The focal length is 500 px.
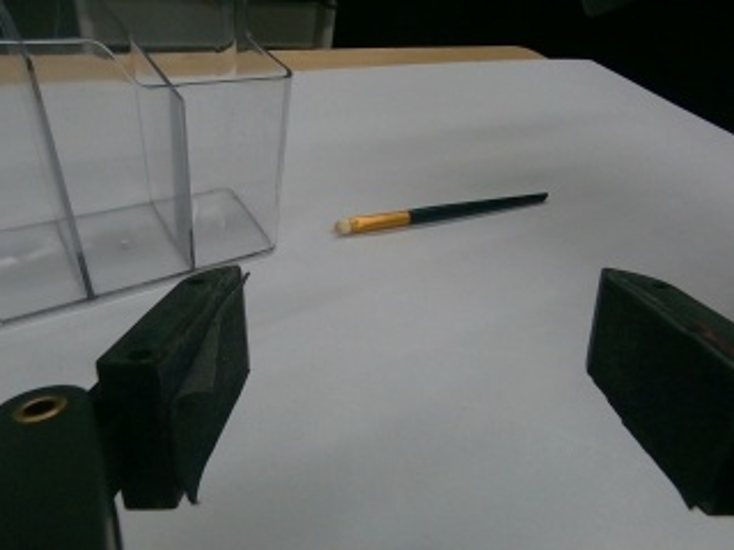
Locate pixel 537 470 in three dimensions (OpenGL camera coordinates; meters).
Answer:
(0.061, -0.071, -0.178)

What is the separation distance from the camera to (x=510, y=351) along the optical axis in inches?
8.66

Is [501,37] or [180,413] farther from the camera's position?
[501,37]

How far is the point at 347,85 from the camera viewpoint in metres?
0.41

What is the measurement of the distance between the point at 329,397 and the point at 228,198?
0.294 ft

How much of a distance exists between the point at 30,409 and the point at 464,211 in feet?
0.84

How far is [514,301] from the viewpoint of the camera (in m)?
0.25

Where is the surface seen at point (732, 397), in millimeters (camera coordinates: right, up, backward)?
(49, -16, -66)

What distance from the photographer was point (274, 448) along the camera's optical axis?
16.6 centimetres

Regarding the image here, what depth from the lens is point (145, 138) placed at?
0.17 m

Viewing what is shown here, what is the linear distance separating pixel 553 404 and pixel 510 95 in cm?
34.5

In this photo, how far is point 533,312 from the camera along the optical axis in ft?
0.79

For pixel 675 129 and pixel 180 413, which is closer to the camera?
pixel 180 413

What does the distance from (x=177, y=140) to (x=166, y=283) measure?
0.07 metres

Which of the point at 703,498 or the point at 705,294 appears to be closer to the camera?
the point at 703,498

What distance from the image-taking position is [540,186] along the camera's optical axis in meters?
0.34

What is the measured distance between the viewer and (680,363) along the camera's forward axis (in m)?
0.07

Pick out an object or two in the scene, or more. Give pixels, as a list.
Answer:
- clear organizer (56, 173)
